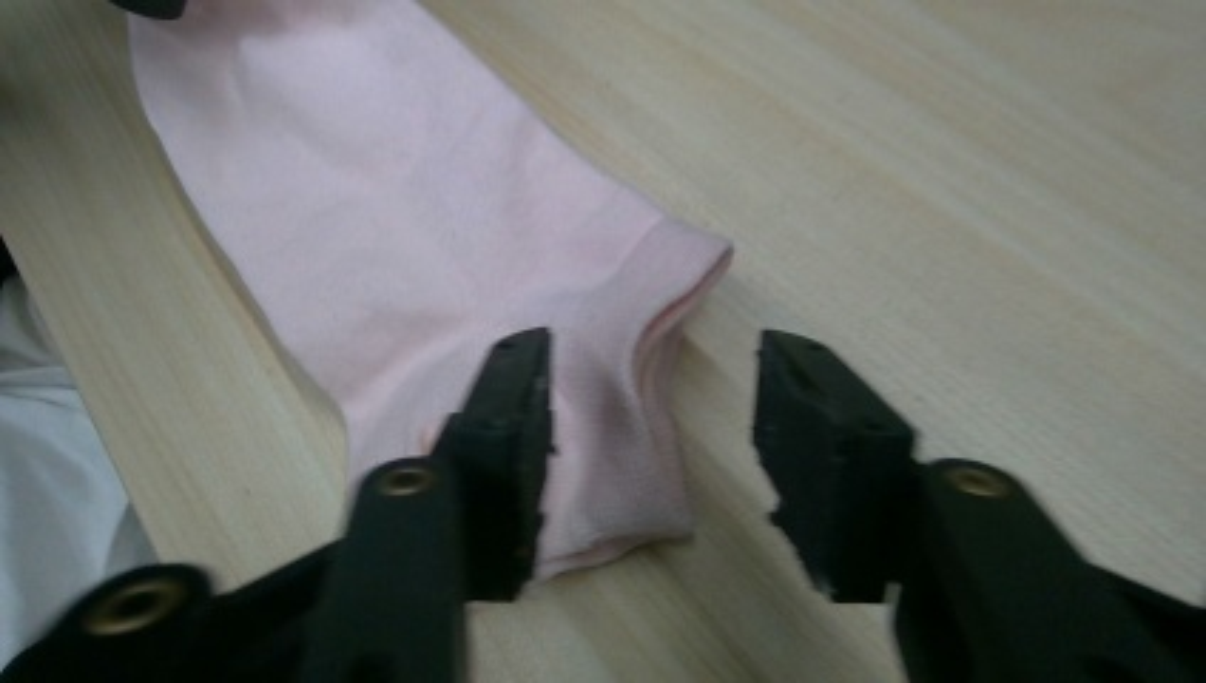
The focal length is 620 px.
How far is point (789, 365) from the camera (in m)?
0.086
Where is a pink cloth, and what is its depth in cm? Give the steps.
Location: (416, 223)
Opposite edges: (324, 385), (533, 116)
Span in pixels = sqrt((533 - 324)^2 + (385 - 116)^2) = 341 px
Real span: about 8.8 cm
Distance from the camera = focal length * real span / span in pixels = 620 * 8.8 / 341 = 16.0 cm
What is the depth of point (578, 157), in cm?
15.9
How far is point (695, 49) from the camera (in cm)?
17.4
